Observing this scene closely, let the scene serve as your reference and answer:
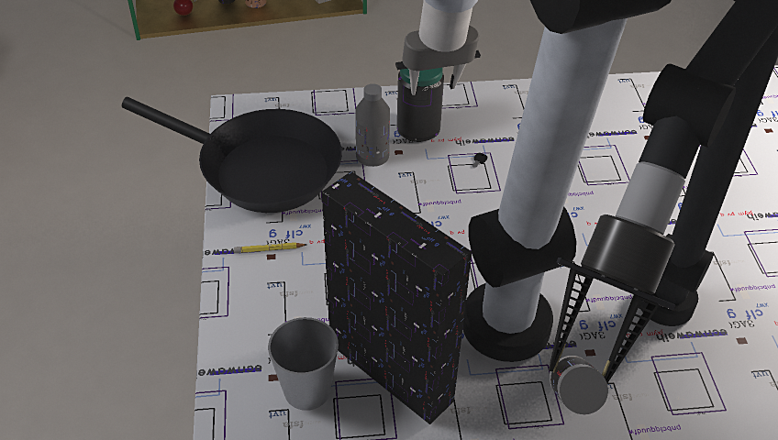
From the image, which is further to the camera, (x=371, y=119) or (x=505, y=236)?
(x=371, y=119)

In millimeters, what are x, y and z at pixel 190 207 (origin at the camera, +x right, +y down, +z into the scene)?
(-582, -36, 2642)

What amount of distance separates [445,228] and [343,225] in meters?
0.407

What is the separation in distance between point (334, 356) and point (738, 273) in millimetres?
671

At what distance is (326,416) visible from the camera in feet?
4.014

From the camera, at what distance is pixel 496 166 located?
1.576m

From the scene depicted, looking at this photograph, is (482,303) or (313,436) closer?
(313,436)

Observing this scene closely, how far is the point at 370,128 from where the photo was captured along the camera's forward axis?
1.509m

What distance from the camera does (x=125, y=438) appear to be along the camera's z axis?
2.113 m

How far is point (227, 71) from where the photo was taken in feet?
10.163

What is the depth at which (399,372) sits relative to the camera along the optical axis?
1.196 meters

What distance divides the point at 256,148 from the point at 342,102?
201 mm

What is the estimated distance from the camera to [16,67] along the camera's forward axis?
10.166 ft

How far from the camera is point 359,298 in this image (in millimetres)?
1163

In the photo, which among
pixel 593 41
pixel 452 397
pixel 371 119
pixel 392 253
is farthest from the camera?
pixel 371 119

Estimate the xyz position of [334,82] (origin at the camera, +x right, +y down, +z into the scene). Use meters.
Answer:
(-0.185, -0.466, 3.064)

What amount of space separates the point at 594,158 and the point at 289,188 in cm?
54.0
